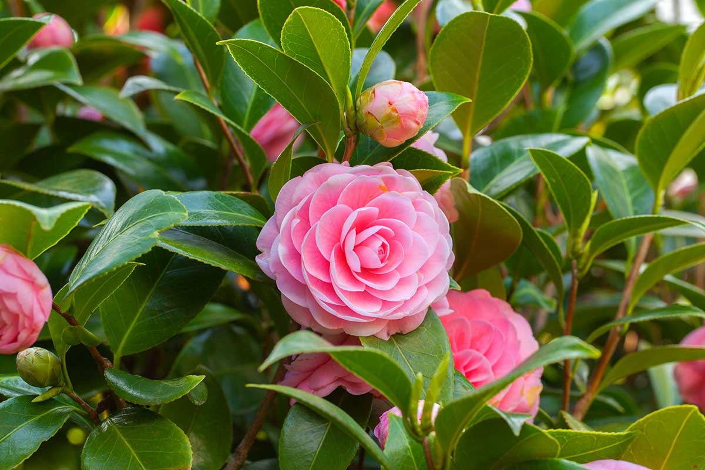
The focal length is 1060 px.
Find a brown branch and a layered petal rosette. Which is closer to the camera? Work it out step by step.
Brown branch: at (613, 332), depth ≈ 62.6 cm
Layered petal rosette: at (357, 249), depth ≈ 48.2 cm
Depths: 48.2 < 62.6
Closer to the camera: layered petal rosette
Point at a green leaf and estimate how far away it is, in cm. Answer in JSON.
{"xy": [480, 395], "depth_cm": 41.0}
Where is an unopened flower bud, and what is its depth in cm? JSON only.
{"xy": [392, 112], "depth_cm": 47.4}
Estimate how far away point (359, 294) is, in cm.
47.4
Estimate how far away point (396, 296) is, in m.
0.472
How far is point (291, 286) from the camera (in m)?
0.472
